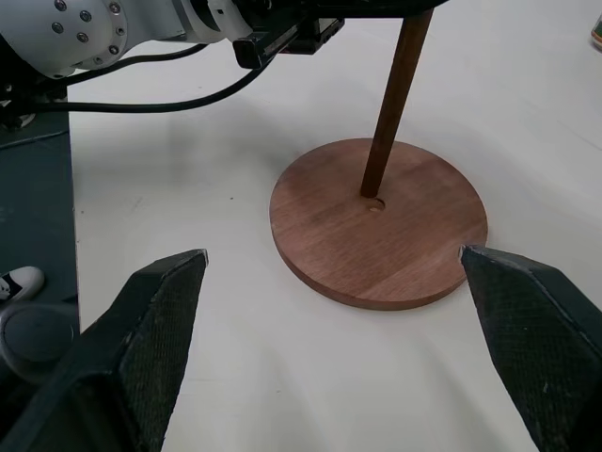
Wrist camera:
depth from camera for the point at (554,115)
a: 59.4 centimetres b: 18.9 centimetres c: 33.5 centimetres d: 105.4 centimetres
c
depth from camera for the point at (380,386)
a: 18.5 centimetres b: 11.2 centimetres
a
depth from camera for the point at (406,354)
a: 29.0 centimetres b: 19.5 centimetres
b
